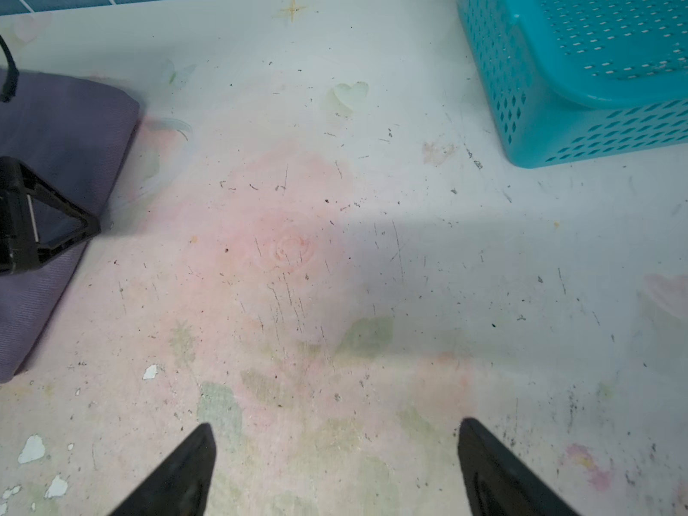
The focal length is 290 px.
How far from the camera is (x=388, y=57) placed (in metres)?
0.302

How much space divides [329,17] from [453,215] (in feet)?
0.825

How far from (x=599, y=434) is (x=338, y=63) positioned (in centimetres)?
35.7

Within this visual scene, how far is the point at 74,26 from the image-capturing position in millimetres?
345

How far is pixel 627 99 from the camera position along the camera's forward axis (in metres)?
0.144

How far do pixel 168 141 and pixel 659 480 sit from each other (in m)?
0.452

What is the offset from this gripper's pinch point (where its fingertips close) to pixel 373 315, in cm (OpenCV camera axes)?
(2.7, -1.1, 12.9)

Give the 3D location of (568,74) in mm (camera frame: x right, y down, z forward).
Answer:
(109, -84, 150)

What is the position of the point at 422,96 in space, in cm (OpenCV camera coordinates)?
(7.4, -14.4, 28.5)

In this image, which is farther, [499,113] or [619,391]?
[499,113]

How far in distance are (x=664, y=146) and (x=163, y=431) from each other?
0.440 m

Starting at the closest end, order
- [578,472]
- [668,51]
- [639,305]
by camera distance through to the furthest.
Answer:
[578,472], [639,305], [668,51]

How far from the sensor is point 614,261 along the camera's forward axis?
22.9 centimetres

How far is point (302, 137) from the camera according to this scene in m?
0.276

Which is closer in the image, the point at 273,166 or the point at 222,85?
the point at 273,166

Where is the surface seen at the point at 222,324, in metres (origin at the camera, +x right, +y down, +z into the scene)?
(-0.098, 0.050, 0.226)

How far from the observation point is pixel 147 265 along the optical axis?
9.58 inches

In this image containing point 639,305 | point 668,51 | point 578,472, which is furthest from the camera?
point 668,51

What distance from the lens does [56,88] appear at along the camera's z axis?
0.304 m

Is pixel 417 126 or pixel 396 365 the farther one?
pixel 417 126

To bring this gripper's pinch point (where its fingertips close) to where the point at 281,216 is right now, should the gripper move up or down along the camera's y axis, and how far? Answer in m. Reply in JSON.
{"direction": "up", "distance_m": 0.087}

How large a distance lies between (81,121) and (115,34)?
12.8 cm

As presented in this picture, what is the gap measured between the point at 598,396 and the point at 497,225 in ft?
0.416

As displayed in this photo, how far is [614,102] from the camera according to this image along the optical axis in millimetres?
145

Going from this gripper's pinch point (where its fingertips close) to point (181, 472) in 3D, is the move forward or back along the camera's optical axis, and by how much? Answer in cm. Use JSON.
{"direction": "back", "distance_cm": 2.2}

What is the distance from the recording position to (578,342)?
8.35 inches

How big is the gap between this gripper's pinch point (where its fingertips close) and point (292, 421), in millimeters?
127
